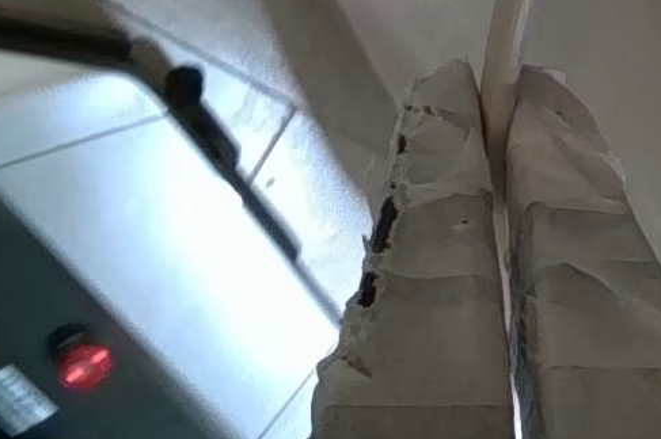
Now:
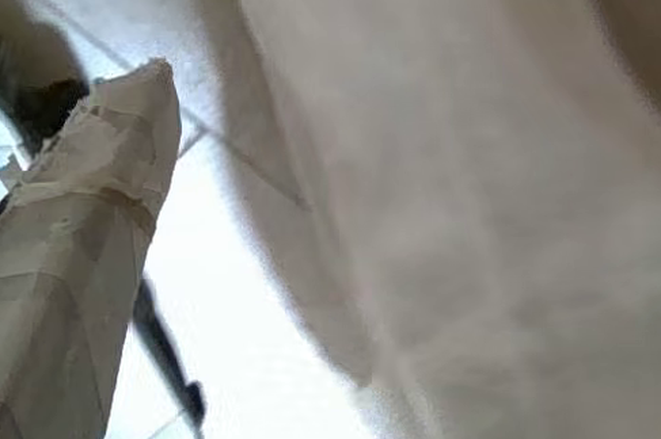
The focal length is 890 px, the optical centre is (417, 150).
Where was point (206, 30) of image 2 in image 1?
[280, 15]
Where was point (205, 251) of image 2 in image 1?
[317, 220]
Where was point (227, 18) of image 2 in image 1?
[295, 0]
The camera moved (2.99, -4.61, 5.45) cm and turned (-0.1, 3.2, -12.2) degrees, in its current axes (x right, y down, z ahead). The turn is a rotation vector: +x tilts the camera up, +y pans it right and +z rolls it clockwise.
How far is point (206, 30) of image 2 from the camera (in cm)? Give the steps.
Match in image 1: (280, 15)
Lens distortion: small
Without the rotation = (280, 15) rotated by (0.1, -3.2, 12.2) degrees = (261, -19)
Shift in x = 261 − 206 = 55 px
Pixels from centre = 261 − 417 = -156 px
Depth = (focal length × move right − pixels from centre × move ahead) / shift = (890 × 2.99 − (-156) × 5.45) / 55 = (2661.1 − (-850.2)) / 55 = 3511.3 / 55 = 63.8 cm
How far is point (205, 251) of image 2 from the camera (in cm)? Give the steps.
Match in image 1: (317, 220)
Lens distortion: small
Without the rotation = (317, 220) rotated by (0.1, -3.2, 12.2) degrees = (254, 191)
Shift in y = 191 − 251 = -60 px
Pixels from centre = 191 − 150 = 41 px
Depth = (focal length × move down − pixels from centre × move ahead) / shift = (890 × (-4.61) − 41 × 5.45) / (-60) = (-4102.9 − 223.45) / (-60) = -4326.35 / (-60) = 72.1 cm
